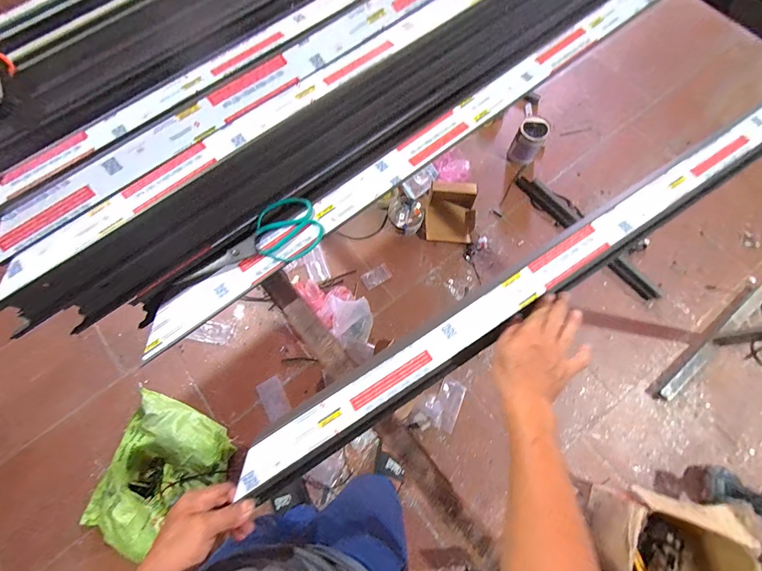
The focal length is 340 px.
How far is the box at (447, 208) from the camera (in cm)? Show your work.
Opposite edges: (450, 181), (450, 243)
Physical size ≈ 26.1 cm
Size in pixels = 243 - 181 = 62 px
Depth = focal length × physical size / size in pixels = 340 × 26.1 / 62 = 143.1 cm
